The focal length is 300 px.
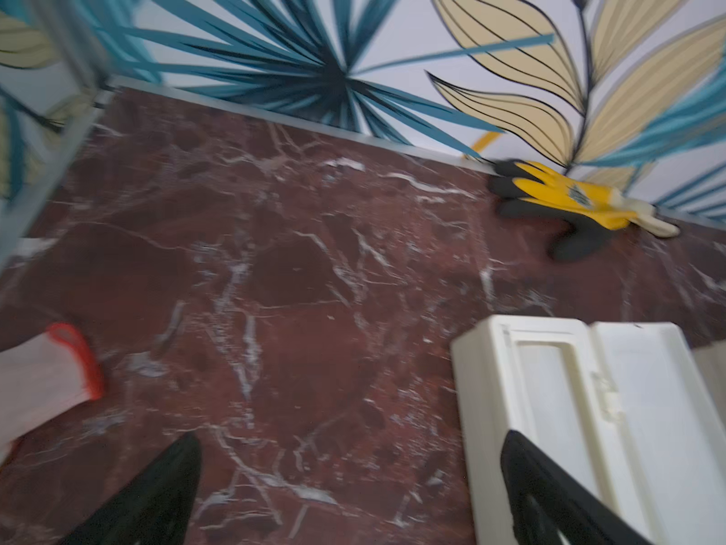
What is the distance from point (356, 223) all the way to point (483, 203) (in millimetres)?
177

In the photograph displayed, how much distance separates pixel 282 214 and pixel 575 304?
35.7cm

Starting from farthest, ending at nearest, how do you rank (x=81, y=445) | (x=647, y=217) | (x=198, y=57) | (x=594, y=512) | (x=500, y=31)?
(x=647, y=217), (x=198, y=57), (x=500, y=31), (x=81, y=445), (x=594, y=512)

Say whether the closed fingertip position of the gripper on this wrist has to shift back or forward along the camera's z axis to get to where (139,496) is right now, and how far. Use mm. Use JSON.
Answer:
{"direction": "back", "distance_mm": 29}

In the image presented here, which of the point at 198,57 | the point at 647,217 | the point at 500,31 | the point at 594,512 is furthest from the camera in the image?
the point at 647,217

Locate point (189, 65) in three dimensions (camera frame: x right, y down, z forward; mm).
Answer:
(-215, -240, 366)

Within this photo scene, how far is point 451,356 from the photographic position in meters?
0.313

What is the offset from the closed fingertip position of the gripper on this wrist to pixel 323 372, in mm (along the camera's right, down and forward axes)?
(-32, 35, 183)

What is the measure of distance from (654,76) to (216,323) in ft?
1.740

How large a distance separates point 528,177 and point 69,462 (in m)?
0.538

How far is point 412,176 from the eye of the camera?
0.398m

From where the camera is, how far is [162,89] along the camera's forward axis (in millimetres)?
375

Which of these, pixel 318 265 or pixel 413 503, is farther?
pixel 318 265

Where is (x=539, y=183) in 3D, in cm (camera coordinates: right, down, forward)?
(22.9, -10.9, 41.0)

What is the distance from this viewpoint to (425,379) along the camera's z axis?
298 mm

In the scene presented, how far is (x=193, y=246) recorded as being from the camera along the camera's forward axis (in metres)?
0.296

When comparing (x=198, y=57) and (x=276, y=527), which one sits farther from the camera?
(x=198, y=57)

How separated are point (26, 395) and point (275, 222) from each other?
23.2cm

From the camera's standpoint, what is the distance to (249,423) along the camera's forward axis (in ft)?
0.816

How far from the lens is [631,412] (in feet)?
0.761

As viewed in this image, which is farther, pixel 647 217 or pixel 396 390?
pixel 647 217

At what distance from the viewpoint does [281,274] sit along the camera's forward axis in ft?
1.002

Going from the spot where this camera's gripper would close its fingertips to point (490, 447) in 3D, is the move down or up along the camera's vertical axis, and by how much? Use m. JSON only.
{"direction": "down", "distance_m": 0.077}

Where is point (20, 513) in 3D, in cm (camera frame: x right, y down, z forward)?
(-23.3, 15.3, 19.6)

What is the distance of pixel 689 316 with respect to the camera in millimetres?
409

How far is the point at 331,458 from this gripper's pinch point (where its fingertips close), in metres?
0.185

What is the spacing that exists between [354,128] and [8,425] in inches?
17.11
